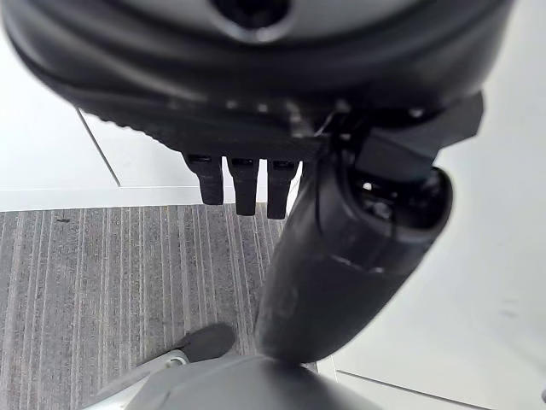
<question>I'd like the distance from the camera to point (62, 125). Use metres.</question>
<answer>0.409 metres</answer>
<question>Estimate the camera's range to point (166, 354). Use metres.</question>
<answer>0.552 metres</answer>
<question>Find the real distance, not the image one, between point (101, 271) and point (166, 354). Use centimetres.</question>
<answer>23.6 centimetres</answer>
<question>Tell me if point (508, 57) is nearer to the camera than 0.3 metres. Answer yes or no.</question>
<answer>Yes</answer>
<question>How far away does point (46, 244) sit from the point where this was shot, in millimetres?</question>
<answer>580 millimetres</answer>
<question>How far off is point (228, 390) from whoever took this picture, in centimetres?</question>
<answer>7.6 centimetres</answer>
